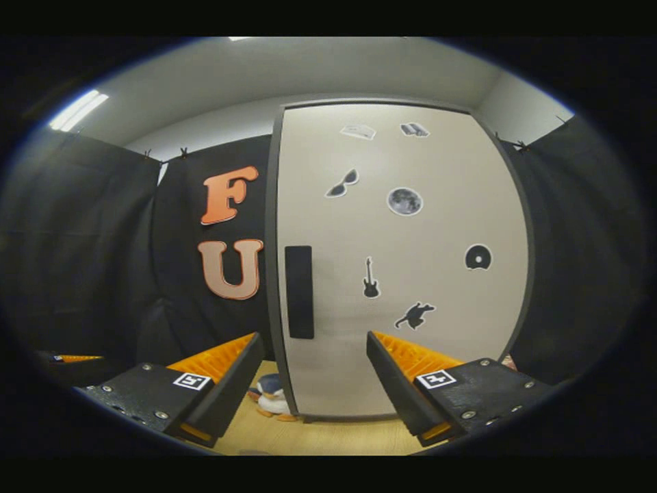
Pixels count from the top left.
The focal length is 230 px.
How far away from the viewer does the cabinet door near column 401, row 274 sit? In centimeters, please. 29.3
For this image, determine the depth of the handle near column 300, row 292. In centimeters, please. 30.7
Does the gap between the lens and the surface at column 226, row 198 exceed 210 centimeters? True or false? False
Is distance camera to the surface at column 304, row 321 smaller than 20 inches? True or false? True
